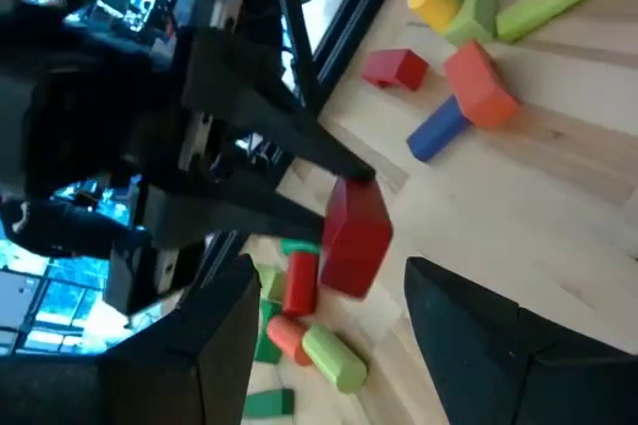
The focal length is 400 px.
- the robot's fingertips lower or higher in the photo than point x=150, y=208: lower
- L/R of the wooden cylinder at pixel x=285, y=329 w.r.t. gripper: left
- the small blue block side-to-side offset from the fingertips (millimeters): right by 108
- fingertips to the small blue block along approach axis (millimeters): 222
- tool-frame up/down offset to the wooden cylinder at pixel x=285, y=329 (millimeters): down by 187
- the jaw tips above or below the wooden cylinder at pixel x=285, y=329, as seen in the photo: above
